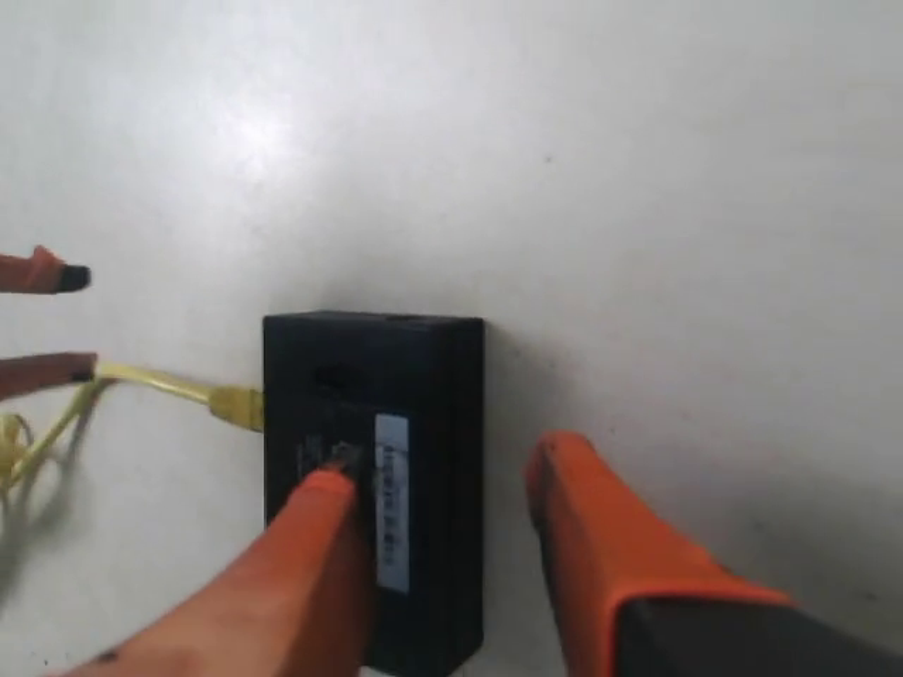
**Question:** Figure out whether the black network box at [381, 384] lies left or right of the hand.
(1) left (2) right
**Answer:** 1

**Question:** Along the viewing direction, how far away is the black network box?
(1) 6 inches (2) 11 inches (3) 18 inches (4) 31 inches
**Answer:** 1

